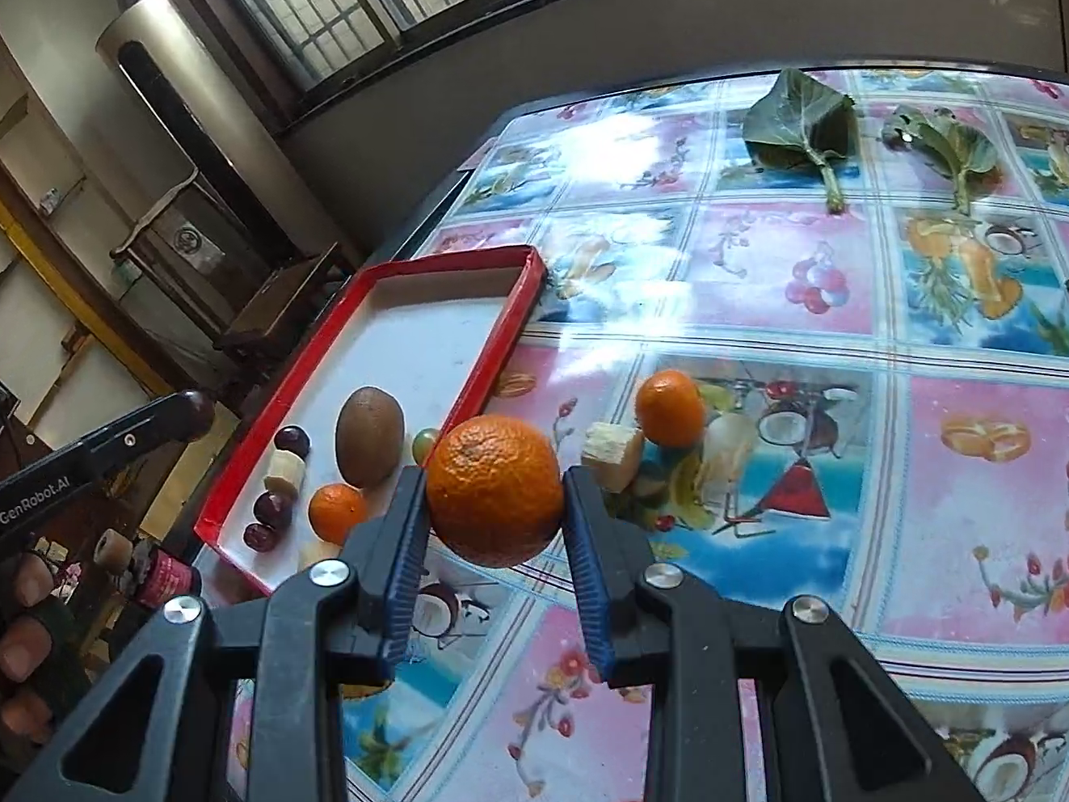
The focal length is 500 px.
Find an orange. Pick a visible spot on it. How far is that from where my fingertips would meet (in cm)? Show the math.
Where the fingertips would meet: at (497, 494), depth: about 12.9 cm
Orange: at (495, 490), depth: about 10.0 cm
Forward = object depth - fingertip depth = 10.0 - 12.9 = -2.9 cm
Right of the fingertips: about -0.1 cm
Down from the fingertips: about -0.9 cm
Distance = sqrt(forward^2 + right^2 + down^2) = sqrt((-2.9)^2 + (-0.1)^2 + (-0.9)^2) = 3.0 cm
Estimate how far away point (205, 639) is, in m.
0.060
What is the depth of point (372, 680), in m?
0.065
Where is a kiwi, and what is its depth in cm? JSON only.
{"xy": [370, 436], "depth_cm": 28.2}
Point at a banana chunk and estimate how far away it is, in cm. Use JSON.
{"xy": [612, 456], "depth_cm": 20.7}
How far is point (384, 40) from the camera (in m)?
1.413
